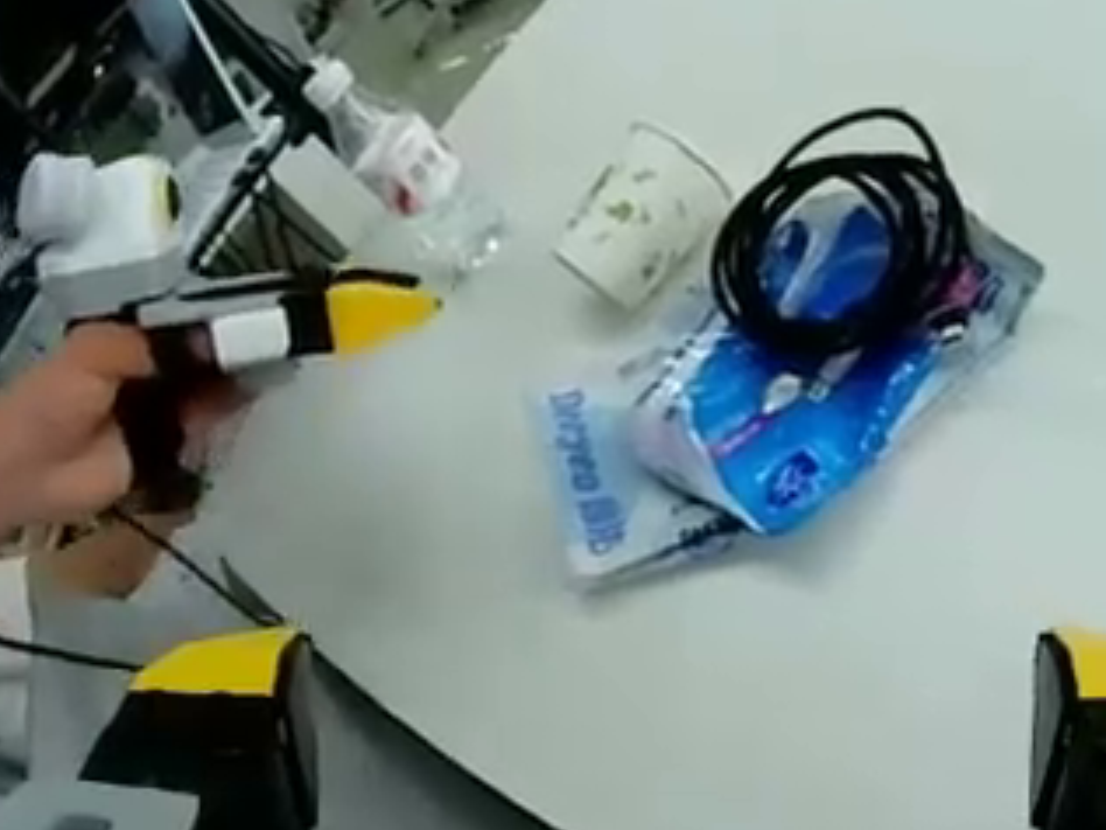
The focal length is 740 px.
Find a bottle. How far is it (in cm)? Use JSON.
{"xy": [397, 155], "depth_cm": 44.8}
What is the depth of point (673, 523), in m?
0.279
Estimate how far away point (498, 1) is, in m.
4.195
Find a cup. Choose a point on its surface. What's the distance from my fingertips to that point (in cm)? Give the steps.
Where the fingertips would meet: pixel (714, 614), depth: about 12.8 cm
Cup: pixel (656, 201), depth: about 35.4 cm
Ahead = object depth - fingertip depth = 35.4 - 12.8 = 22.6 cm
Right of the fingertips: about -1.0 cm
Down from the fingertips: about -10.9 cm
Distance = sqrt(ahead^2 + right^2 + down^2) = sqrt(22.6^2 + (-1.0)^2 + (-10.9)^2) = 25.1 cm
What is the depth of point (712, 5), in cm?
59.2
